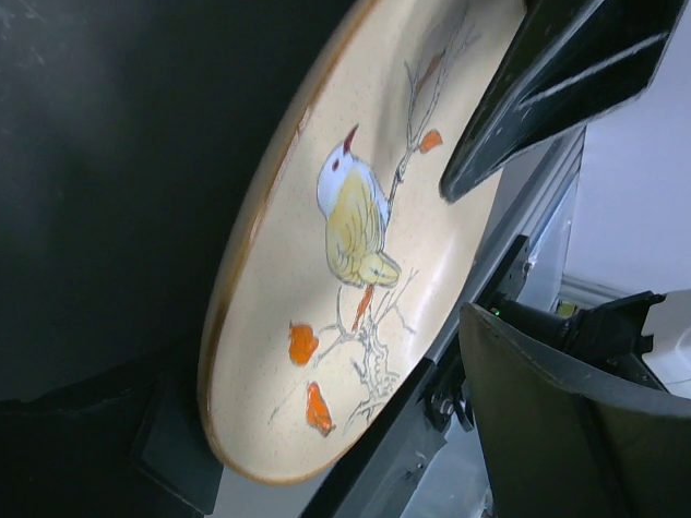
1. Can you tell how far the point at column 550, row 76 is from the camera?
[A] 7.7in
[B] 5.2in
[B] 5.2in
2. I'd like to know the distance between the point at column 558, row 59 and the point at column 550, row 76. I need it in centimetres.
0.6cm
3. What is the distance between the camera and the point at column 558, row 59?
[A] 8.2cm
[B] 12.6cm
[B] 12.6cm
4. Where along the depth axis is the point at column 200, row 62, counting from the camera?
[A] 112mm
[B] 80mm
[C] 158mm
[A] 112mm
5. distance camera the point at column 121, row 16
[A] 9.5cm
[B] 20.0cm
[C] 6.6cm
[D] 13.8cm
[A] 9.5cm
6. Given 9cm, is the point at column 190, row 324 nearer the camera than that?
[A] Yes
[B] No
[B] No
